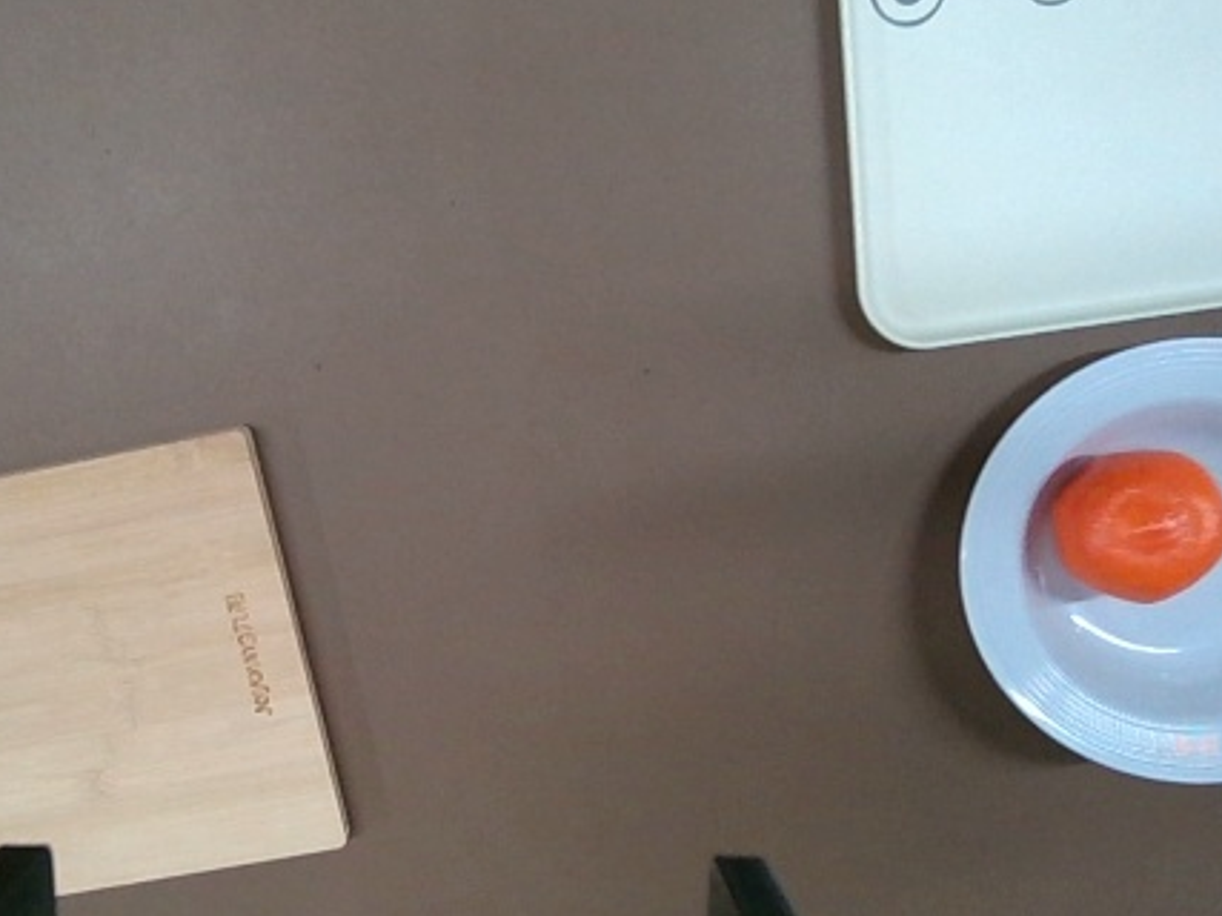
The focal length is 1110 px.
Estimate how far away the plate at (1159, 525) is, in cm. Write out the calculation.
Physical size ≈ 23.1 cm
Edge pixels: (1159, 344), (1159, 780)
Apparent size = 780 - 344 = 436 px
Distance = focal length × physical size / apparent size = 1110 × 23.1 / 436 = 58.8 cm
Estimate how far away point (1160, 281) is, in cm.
55.3
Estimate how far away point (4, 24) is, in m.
0.535
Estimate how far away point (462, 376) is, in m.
0.570
